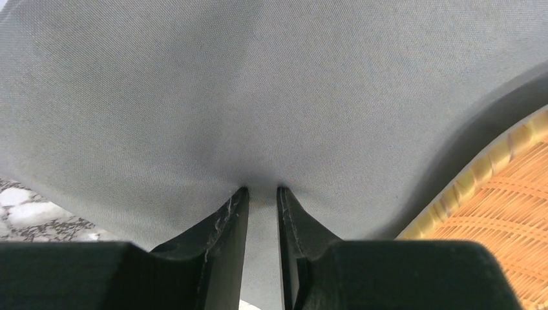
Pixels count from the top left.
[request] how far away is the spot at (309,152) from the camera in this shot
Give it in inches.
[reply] 5.5 in
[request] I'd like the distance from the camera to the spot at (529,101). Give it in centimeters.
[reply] 13.3 cm
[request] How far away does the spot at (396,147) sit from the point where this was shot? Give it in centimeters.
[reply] 14.2 cm
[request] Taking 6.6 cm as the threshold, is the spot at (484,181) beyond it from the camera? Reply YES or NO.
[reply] YES
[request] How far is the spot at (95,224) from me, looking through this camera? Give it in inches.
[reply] 6.2 in
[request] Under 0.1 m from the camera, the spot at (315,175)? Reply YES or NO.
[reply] NO
